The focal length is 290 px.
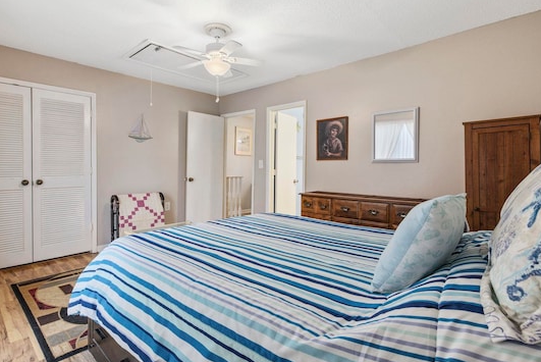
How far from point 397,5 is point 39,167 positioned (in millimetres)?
4026

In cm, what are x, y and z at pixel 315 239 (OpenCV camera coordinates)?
(28, 36, 184)

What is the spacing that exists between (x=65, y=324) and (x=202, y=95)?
12.5 ft

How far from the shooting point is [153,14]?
2379 millimetres

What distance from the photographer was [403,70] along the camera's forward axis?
3.13m

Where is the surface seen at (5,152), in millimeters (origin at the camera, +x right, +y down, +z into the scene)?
(-2901, -314, 3048)

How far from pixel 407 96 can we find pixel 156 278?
9.89 feet

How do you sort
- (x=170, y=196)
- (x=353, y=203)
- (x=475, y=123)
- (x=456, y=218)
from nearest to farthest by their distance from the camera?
(x=456, y=218), (x=475, y=123), (x=353, y=203), (x=170, y=196)

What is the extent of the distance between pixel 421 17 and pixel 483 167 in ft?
4.42

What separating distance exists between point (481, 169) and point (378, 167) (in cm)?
109

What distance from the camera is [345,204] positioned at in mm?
3220

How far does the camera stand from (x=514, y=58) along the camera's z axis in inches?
99.8

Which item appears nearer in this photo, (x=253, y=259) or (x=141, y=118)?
(x=253, y=259)

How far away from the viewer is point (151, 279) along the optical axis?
4.12 ft

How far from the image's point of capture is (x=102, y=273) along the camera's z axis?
150 centimetres

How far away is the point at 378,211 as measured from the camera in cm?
298

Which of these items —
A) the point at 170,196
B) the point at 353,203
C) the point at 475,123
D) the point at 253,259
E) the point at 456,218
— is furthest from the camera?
the point at 170,196

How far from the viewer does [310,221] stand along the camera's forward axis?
7.88ft

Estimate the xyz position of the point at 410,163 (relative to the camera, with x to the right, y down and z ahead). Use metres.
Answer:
(1.47, -0.19, 3.13)

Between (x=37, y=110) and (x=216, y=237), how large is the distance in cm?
297

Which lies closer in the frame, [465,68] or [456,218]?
[456,218]

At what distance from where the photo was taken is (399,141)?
3.19 m

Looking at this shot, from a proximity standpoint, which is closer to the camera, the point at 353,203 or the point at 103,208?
the point at 353,203
